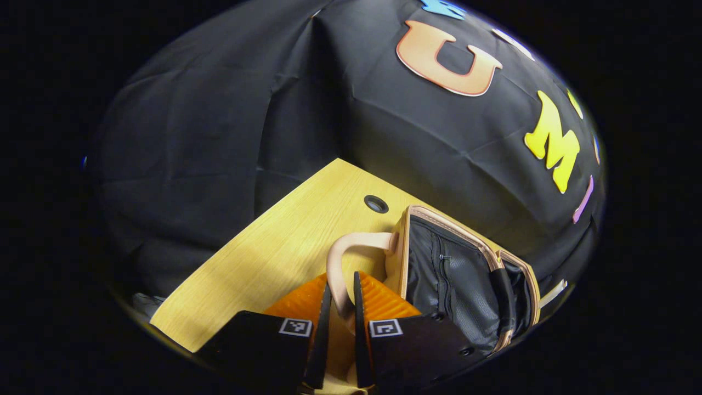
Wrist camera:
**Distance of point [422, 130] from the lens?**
Maybe 0.338 m.

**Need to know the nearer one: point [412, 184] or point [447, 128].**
Point [447, 128], it seems.

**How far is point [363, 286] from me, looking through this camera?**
Depth: 0.112 m.

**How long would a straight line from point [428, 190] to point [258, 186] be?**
About 0.445 m.

